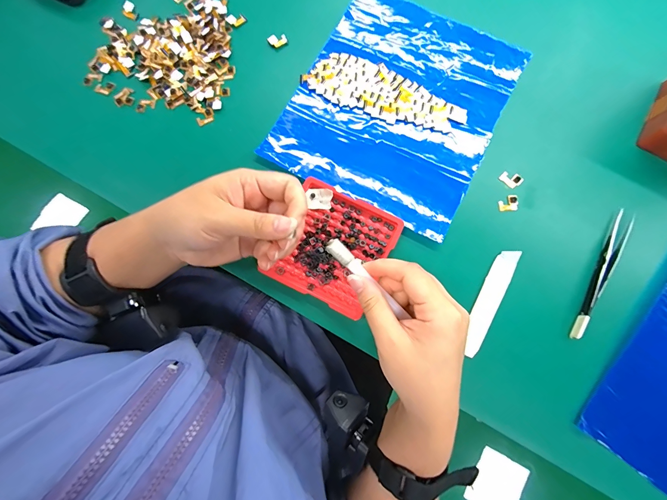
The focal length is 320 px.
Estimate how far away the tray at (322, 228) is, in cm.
29.0
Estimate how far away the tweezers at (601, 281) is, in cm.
28.2
